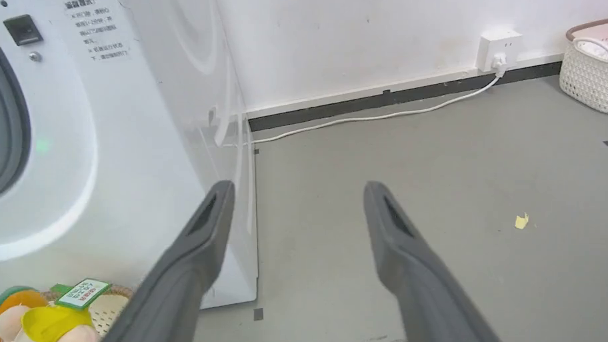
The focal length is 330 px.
camera to the point at (x=530, y=156) longer than camera to the point at (x=173, y=129)? Yes or no? -> Yes.
Which has the lower depth value, the point at (x=250, y=178) or the point at (x=271, y=73)? -> The point at (x=250, y=178).
Say the depth of the point at (x=592, y=179). Measure in metres. Roughly is fine. -> Around 0.66 m.
